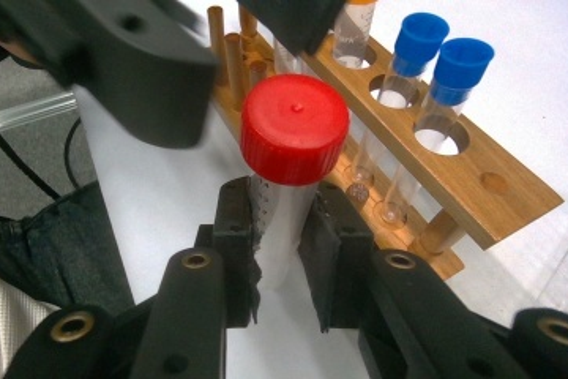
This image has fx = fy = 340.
**Question:** In the image, to move the wooden rack located at x=491, y=195 to the red cap located at x=294, y=111, is the direction down or up?
**Answer:** Up.

**Question:** Would the red cap located at x=294, y=111 turn out narrow enough for fingers spreading to 3 centimeters? Answer yes or no.
**Answer:** Yes.

**Question:** Direction check: does moving the red cap located at x=294, y=111 to the wooden rack located at x=491, y=195 mean going left or right in the image?
**Answer:** Right.

**Question:** Would a robot that picked up the wooden rack located at x=491, y=195 and carried it to the red cap located at x=294, y=111 need to move it farther from the camera or closer to the camera?
**Answer:** Closer.

